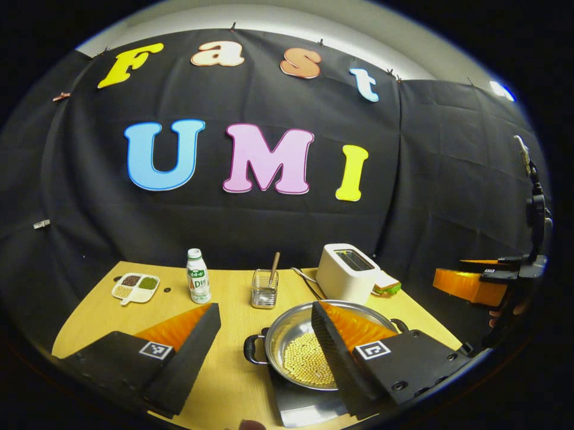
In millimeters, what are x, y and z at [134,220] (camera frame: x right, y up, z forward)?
(-613, -22, 597)

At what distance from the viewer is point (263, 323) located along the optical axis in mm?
439

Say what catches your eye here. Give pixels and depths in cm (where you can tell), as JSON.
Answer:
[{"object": "pot", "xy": [296, 340], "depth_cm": 32.1}, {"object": "induction cooktop", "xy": [302, 406]}, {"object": "table", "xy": [110, 310]}]

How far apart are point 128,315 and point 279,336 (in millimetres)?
444

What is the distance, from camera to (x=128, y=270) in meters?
0.534

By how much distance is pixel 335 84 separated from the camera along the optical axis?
2.314 ft

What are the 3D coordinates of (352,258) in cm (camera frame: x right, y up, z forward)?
(20.8, -15.4, 56.2)

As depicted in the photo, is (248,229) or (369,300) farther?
(248,229)

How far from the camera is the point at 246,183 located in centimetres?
71.8

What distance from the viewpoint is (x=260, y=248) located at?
81.0cm

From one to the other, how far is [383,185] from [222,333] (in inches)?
40.05

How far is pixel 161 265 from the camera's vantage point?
68.1 cm

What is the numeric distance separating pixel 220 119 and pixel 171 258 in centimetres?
68.6

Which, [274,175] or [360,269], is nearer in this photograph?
[360,269]

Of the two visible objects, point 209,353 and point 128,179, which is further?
point 128,179

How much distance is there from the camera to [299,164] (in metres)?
0.761

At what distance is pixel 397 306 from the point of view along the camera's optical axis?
50.0 cm

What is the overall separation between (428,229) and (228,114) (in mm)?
1136
